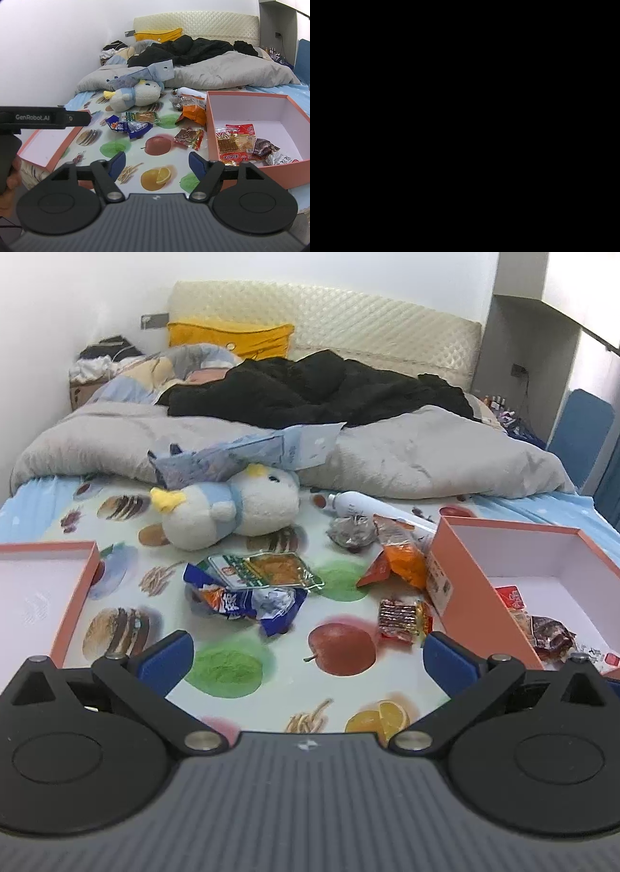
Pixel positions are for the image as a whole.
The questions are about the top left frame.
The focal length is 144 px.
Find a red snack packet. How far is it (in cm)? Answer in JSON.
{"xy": [189, 138], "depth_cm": 43.6}
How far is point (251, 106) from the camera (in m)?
0.438
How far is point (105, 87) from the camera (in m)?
0.830
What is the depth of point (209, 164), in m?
0.091
